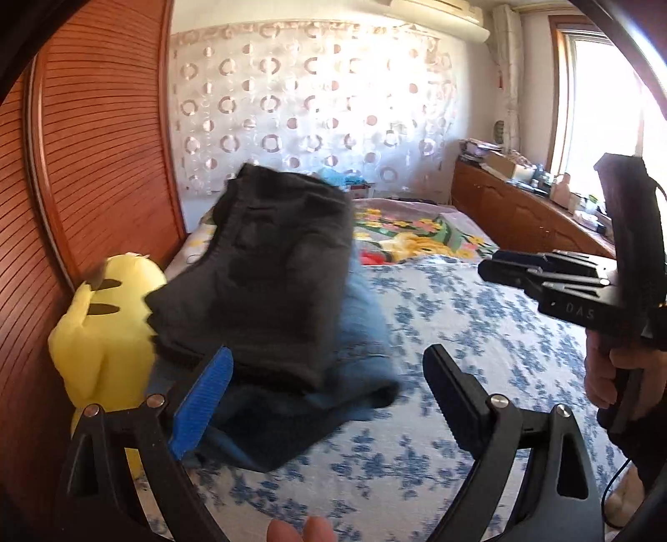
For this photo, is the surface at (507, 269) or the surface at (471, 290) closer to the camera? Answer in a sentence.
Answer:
The surface at (507, 269) is the nearer one.
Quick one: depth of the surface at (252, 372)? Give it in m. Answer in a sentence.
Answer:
I'd say 0.121m.
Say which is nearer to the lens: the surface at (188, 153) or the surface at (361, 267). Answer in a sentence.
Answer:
The nearer one is the surface at (361, 267).
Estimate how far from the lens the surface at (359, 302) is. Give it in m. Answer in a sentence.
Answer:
Its depth is about 0.177m.
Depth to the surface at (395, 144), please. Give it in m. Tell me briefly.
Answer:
Looks like 1.827m.
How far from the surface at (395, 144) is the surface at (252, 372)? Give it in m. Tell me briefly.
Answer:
~2.137m
